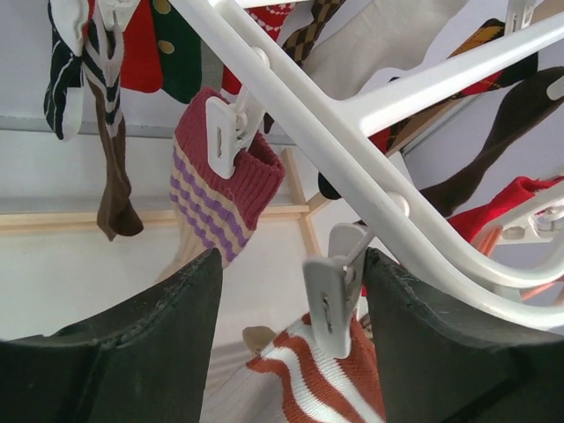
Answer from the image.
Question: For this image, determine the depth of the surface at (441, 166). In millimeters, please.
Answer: approximately 886 millimeters

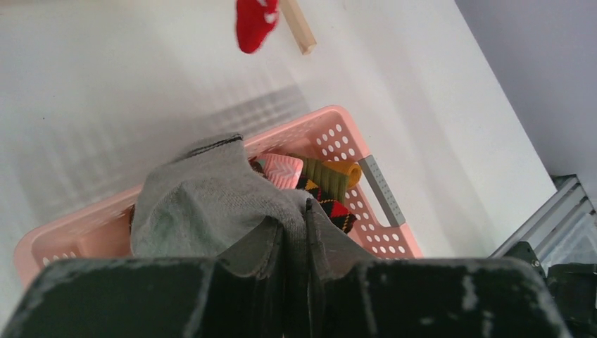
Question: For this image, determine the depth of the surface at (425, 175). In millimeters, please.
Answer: approximately 444 millimeters

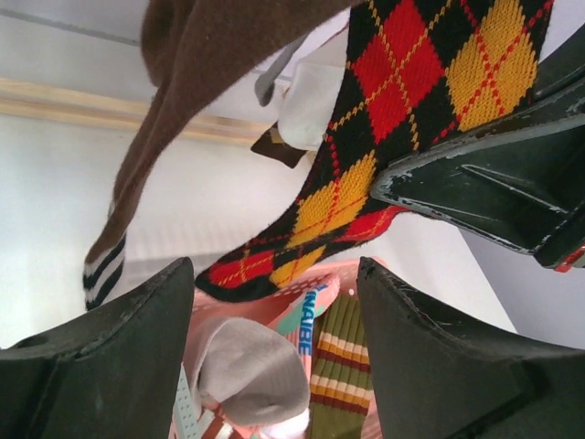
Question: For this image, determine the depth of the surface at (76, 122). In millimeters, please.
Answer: approximately 445 millimeters

